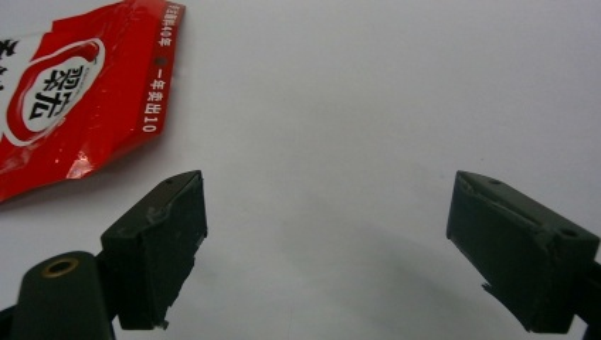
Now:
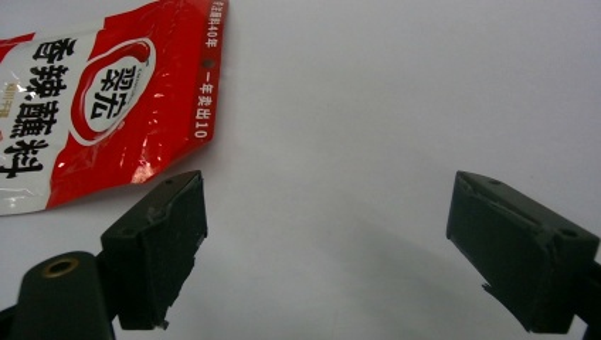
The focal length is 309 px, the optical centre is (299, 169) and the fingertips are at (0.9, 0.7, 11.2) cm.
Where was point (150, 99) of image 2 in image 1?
[95, 96]
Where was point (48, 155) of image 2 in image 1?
out of view
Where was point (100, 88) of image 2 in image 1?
[42, 88]
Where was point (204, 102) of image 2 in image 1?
[155, 98]
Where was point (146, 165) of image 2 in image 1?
[85, 160]
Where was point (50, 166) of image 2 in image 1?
out of view
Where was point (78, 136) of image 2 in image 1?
[13, 137]
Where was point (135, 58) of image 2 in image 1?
[83, 58]
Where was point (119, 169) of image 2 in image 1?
[54, 166]
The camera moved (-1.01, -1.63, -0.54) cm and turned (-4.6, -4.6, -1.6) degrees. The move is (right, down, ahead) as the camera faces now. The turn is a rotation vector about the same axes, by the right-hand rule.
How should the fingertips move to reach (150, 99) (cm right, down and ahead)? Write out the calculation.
In image 1: (95, 96)
Lens distortion: small
Without the rotation = (95, 96) rotated by (4.6, 4.6, 1.6) degrees = (127, 68)
Disparity in y = 68 - 99 = -31 px
Pixels from centre = 68 - 169 = -101 px
Depth = (focal length * move down - pixels from centre * move ahead) / disparity = (309 * (-1.63) - (-101) * (-0.54)) / (-31) = (-503.67 - 54.54) / (-31) = -558.21 / (-31) = 18.0 cm
Right of the camera = (x - centre x) * depth / focal length = (150 - 299) * 18.0 / 309 = -8.7 cm
Down from the camera = (y - centre y) * depth / focal length = (99 - 169) * 18.0 / 309 = -4.1 cm
Offset = (right, down, depth) - fingertips = (-8.7, -4.1, 18.0) - (0.9, 0.7, 11.2) = (-9.6, -4.8, 6.8) cm
Would the fingertips close on that exact spot? no
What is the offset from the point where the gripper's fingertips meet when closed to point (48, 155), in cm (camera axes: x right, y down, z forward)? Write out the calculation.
In image 1: out of view, so can't triangulate
Depth by eye ~ 18.3 cm
Right of the camera ~ -15.0 cm
Down from the camera ~ -0.9 cm
Offset = (right, down, depth) - fingertips = (-15.0, -0.9, 18.3) - (0.9, 0.7, 11.2) = (-15.9, -1.6, 7.1) cm
Would the fingertips close on that exact spot? no
